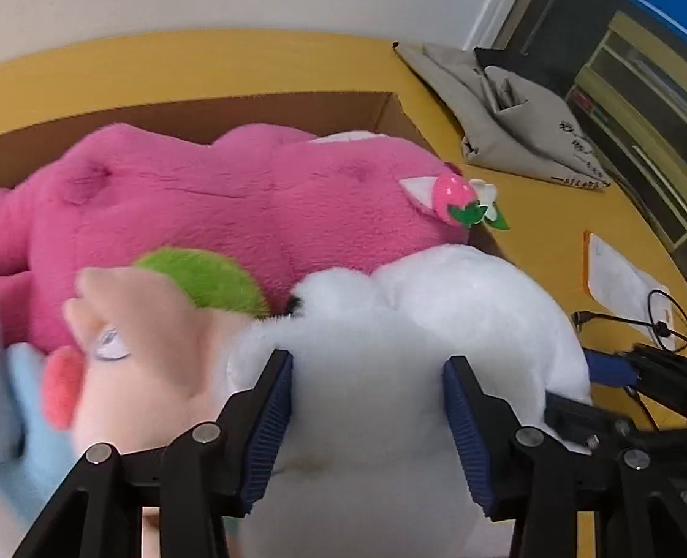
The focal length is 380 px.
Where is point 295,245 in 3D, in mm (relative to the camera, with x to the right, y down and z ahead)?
(-23, -16, 177)

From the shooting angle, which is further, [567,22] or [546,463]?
[567,22]

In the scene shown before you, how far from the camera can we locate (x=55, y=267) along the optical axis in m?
0.13

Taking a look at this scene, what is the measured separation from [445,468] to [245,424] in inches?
2.92

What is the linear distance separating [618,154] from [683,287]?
0.967 feet

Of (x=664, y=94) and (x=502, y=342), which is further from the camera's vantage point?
(x=664, y=94)

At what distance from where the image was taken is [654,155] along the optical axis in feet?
1.62

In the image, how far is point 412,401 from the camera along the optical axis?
117 millimetres

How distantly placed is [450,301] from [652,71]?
2.381ft

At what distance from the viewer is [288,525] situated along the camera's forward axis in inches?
4.06

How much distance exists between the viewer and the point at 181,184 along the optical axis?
15.6 cm

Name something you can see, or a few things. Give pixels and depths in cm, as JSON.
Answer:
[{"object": "pink toy", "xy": [221, 206], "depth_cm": 16.4}, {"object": "peach-faced toy", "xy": [146, 361], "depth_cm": 11.4}]

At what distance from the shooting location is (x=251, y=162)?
0.18 m

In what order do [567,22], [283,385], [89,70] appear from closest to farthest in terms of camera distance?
[283,385]
[89,70]
[567,22]

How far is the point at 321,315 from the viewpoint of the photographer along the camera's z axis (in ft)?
0.41

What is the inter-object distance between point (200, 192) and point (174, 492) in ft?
0.44

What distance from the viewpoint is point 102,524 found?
48 millimetres

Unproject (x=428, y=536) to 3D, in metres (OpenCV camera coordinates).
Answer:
(0.029, 0.093, 0.109)
